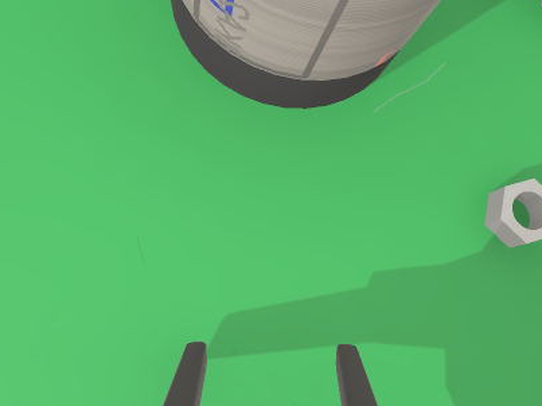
What's the distance from my viewpoint to the nut at (535, 209)? Measure in inches.
The camera sees the nut at (535, 209) at a depth of 5.0 inches.
Please determine how far apart point (105, 160) and the nut at (535, 209) are. Measure in inches.
As the crow flies, point (105, 160) to the nut at (535, 209) is 3.7 inches.
How far do you reckon point (301, 237) is from point (414, 136)? Measure in inches.
A straight line from point (301, 237) to point (414, 136) would be 1.4 inches long.
Measure the straight-line distance from point (100, 182) to point (14, 324). Measure in inches.
The distance separating point (100, 182) and point (14, 324) is roughly 1.2 inches.
I'd like to know the distance between point (475, 319) and point (284, 78). Measure in inches.
Going straight from point (475, 319) to point (284, 78) covers 2.6 inches.
